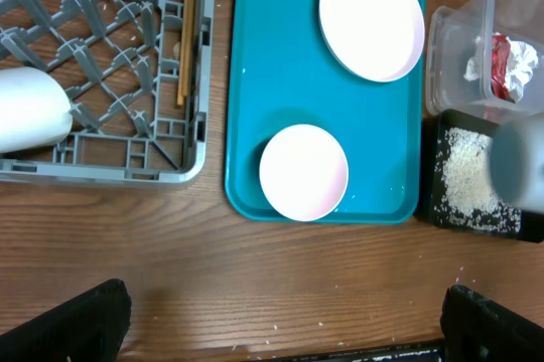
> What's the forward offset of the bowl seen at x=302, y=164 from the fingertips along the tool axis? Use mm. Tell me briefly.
About 329 millimetres along the axis.
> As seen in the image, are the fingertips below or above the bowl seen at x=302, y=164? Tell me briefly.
The fingertips appear below the bowl seen at x=302, y=164 in the image.
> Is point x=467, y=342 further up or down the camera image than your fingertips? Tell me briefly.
Point x=467, y=342 is further down in the camera image.
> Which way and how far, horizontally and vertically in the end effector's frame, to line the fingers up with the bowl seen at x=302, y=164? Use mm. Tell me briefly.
Go 20 millimetres to the right and 98 millimetres down.
